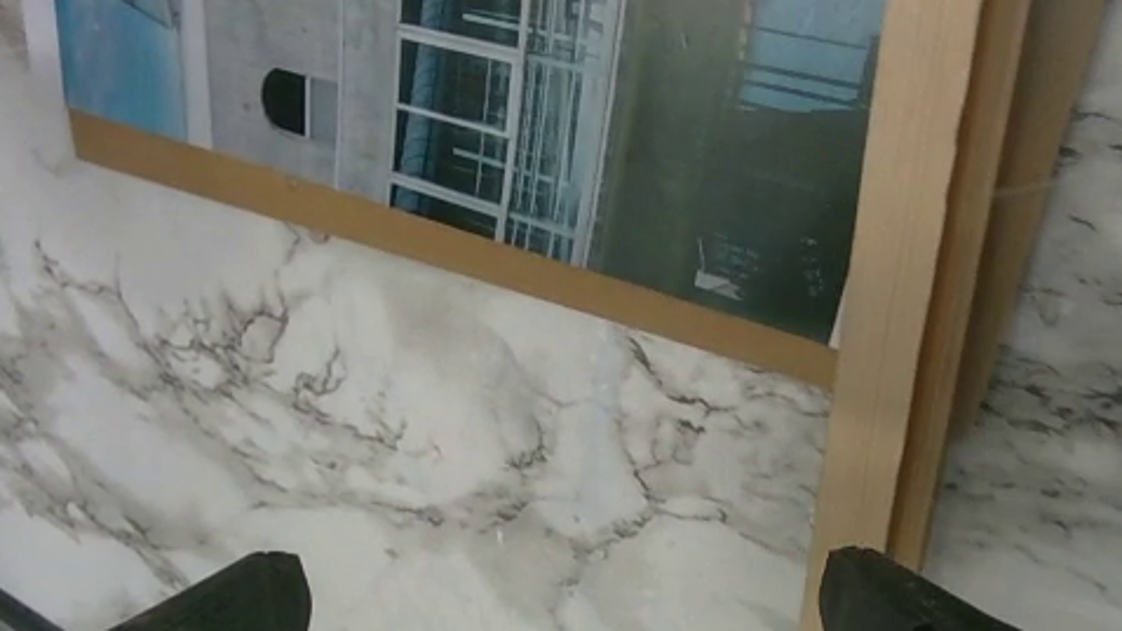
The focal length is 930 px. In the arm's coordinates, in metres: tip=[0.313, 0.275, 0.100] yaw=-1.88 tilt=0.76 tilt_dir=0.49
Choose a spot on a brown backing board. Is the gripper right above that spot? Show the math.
Brown backing board: pixel (221, 177)
Where the gripper would land: (773, 426)
Offset right in the picture ≈ -0.179 m
Offset up in the picture ≈ 0.051 m
Picture right, in the arm's axes = (cos(yaw), sin(yaw)) = (cos(-1.88), sin(-1.88)) = (-0.304, -0.953)
Picture up, in the arm's axes = (-sin(yaw), cos(yaw)) = (0.953, -0.304)
Move = offset right × picture right + offset up × picture up = -0.179 × (-0.304, -0.953) + 0.051 × (0.953, -0.304) = (0.103, 0.155) m
New position = tip + move = (0.313, 0.275) + (0.103, 0.155) = (0.416, 0.430) m
Length of the move = √(0.103² + 0.155²) = 0.186 m
Lined up (within 0.02 m)? 0.186 ≥ 0.02, so no
